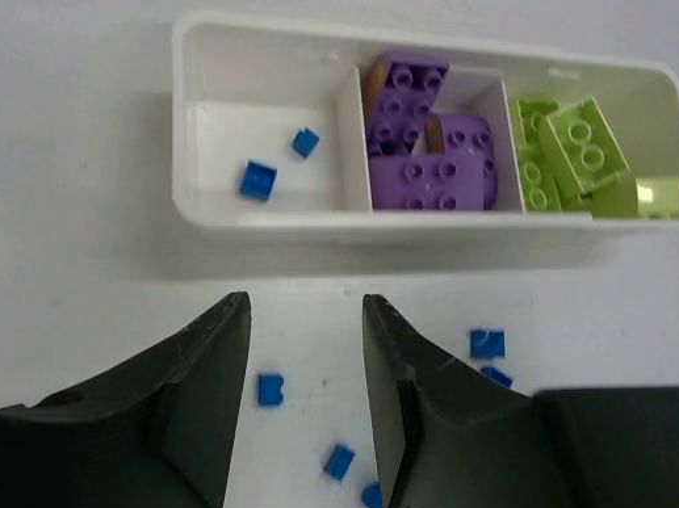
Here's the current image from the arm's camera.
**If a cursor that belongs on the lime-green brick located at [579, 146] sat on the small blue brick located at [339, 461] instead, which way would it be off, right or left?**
left

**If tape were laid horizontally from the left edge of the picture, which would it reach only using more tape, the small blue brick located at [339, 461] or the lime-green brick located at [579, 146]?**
the lime-green brick

